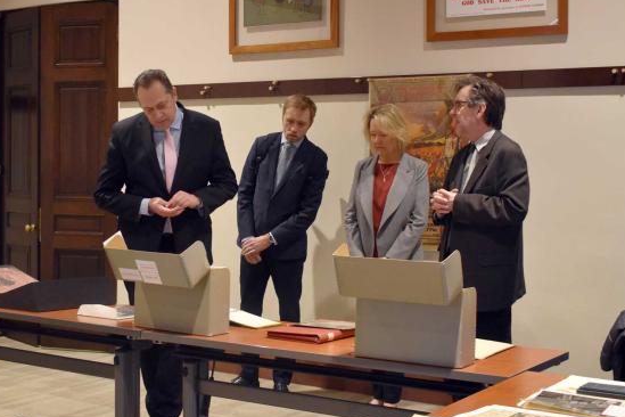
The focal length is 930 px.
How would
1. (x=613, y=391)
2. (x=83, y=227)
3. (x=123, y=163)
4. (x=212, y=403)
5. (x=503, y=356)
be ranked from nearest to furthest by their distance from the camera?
(x=613, y=391) < (x=503, y=356) < (x=123, y=163) < (x=212, y=403) < (x=83, y=227)

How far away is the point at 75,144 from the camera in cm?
657

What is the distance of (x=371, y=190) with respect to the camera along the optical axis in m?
4.57

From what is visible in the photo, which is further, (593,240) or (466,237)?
(593,240)

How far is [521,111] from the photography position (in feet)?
15.7

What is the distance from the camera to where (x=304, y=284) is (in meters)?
5.52

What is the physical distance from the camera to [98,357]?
638 cm

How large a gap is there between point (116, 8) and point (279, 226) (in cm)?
231

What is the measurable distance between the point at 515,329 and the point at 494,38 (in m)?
1.52

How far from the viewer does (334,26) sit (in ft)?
17.4

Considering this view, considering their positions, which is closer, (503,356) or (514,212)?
(503,356)

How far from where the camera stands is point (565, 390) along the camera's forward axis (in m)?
2.32

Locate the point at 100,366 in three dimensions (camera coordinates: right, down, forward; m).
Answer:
(-0.80, 0.60, 3.52)

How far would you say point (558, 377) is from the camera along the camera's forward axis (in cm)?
251

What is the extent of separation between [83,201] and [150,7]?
144cm

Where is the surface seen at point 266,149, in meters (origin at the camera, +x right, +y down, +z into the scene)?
(-0.25, -0.33, 5.15)

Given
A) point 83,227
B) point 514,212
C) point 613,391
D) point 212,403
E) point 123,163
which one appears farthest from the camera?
point 83,227

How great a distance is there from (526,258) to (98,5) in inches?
136

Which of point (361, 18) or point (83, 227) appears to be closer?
point (361, 18)

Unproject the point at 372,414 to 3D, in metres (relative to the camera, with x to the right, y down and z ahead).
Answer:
(0.18, 0.63, 2.85)

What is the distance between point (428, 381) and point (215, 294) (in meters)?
0.78

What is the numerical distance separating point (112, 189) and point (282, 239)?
3.70ft

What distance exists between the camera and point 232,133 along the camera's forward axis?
5.78 m
